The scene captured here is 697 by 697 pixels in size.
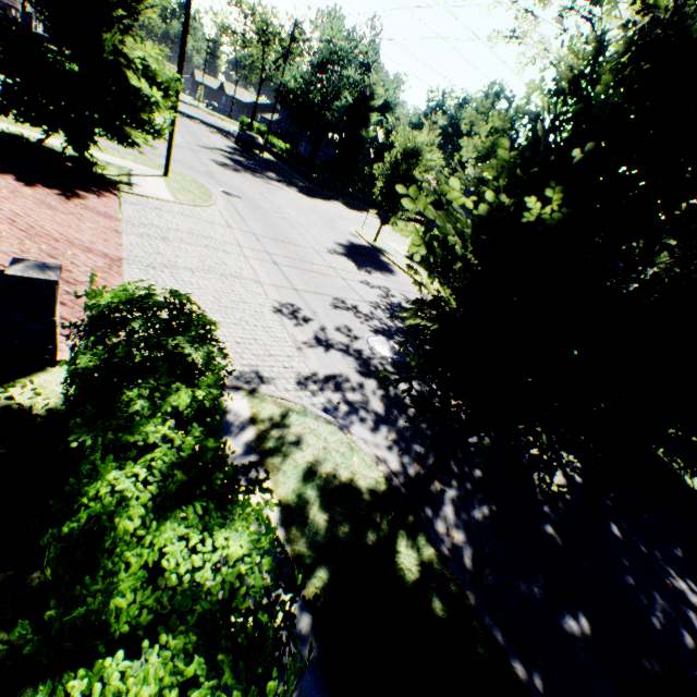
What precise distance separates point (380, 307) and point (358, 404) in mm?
5919

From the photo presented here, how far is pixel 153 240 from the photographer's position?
9.48 meters

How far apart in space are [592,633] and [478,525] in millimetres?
1783

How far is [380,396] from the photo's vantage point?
7.37 meters

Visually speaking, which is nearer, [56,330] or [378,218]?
[56,330]

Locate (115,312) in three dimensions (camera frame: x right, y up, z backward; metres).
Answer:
(-2.56, 0.40, -3.83)

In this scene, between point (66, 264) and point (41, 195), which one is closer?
point (66, 264)

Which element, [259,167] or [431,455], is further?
[259,167]

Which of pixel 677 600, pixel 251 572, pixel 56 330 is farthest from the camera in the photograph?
pixel 677 600

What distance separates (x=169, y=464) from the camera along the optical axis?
243cm

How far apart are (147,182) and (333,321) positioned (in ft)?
33.2

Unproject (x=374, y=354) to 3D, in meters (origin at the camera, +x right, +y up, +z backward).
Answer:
(0.65, -0.15, -8.91)

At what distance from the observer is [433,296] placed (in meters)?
3.88

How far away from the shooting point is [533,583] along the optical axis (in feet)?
16.2

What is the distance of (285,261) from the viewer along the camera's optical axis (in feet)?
40.1

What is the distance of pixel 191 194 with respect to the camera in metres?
14.5

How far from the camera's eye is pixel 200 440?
257cm

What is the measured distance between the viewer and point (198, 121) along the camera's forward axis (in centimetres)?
4484

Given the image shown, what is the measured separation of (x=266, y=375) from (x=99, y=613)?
15.5ft

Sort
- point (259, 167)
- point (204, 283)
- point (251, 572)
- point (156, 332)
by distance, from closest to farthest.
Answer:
point (251, 572) → point (156, 332) → point (204, 283) → point (259, 167)

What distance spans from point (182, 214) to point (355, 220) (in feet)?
53.9

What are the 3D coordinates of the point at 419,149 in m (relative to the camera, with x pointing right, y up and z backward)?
(3.80, 10.59, -18.56)

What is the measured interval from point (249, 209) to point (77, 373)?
1529 cm
